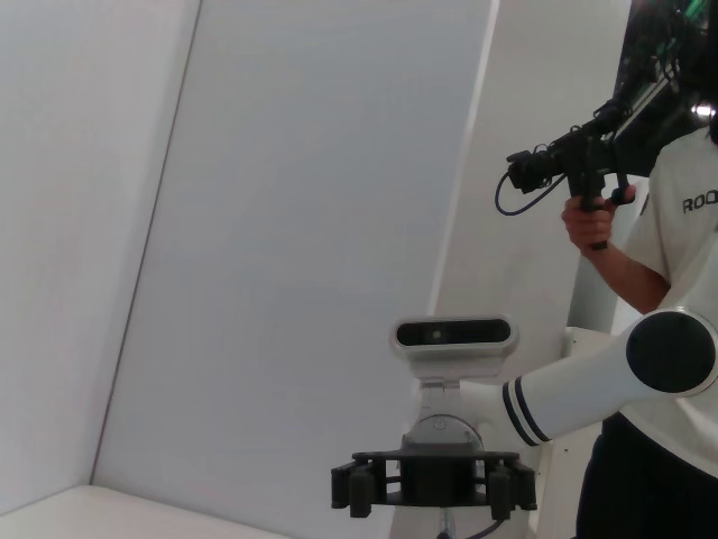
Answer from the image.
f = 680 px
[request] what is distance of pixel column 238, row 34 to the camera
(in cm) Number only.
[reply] 92.3
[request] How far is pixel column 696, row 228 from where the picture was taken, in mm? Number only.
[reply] 1057
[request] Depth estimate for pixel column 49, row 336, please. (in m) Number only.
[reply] 0.759
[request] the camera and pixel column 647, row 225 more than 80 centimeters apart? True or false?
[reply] true
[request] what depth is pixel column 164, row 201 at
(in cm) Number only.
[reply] 91.9
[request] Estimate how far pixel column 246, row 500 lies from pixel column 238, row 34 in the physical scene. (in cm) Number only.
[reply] 61.8
